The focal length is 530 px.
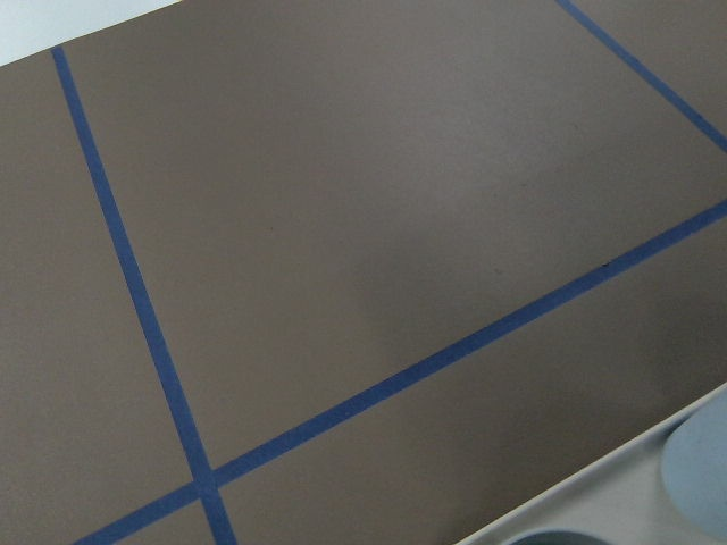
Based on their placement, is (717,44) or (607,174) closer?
(607,174)

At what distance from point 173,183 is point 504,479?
0.945ft

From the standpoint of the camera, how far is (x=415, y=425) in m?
0.288

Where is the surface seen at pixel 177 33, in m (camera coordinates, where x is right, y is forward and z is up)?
(-0.159, 0.451, 0.207)

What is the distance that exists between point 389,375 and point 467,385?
4.4 cm

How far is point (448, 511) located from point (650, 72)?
0.354 meters

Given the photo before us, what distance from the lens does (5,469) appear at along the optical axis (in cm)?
28.7

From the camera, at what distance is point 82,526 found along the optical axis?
0.272 meters

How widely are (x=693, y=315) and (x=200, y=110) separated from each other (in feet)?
1.202

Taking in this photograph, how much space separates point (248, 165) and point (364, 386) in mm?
183

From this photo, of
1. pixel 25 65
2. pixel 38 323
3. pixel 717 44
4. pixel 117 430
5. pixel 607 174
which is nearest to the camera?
pixel 117 430

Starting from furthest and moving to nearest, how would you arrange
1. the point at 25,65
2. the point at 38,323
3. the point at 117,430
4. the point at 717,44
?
the point at 25,65 → the point at 717,44 → the point at 38,323 → the point at 117,430

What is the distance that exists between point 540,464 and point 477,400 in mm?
45

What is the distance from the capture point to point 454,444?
0.283m

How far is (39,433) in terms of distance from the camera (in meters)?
0.296

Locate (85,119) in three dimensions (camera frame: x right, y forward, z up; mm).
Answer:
(-216, 408, 121)

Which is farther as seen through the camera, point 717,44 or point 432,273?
point 717,44

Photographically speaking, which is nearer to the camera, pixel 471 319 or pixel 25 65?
pixel 471 319

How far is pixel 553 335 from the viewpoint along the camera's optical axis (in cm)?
30.8

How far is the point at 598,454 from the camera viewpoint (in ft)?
0.906

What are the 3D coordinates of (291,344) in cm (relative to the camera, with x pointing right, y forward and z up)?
(-4.3, 31.4, -4.1)

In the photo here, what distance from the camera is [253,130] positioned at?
39.5 centimetres

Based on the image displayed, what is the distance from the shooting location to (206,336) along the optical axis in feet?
1.047
